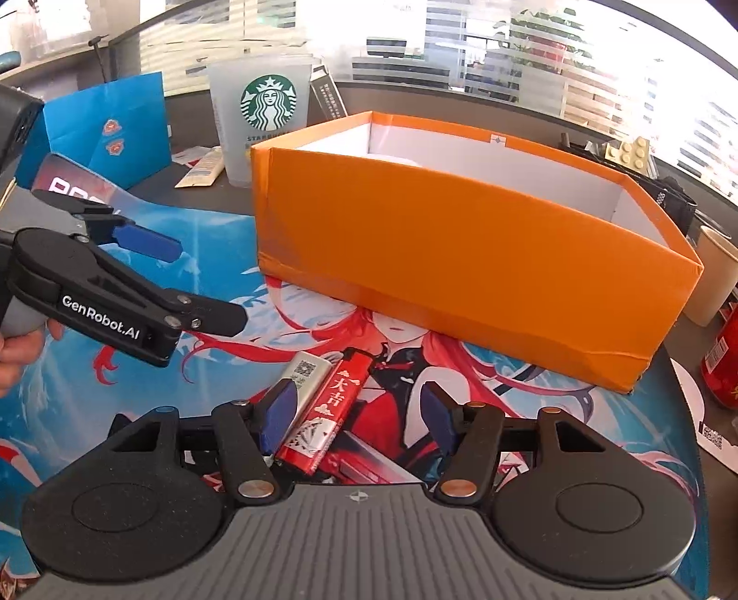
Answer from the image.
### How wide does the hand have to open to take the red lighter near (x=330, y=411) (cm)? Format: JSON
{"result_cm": 2}

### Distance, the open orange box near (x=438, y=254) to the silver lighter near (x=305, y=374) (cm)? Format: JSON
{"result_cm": 10}

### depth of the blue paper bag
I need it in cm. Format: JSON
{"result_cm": 38}

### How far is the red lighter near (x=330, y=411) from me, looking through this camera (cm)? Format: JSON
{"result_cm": 15}

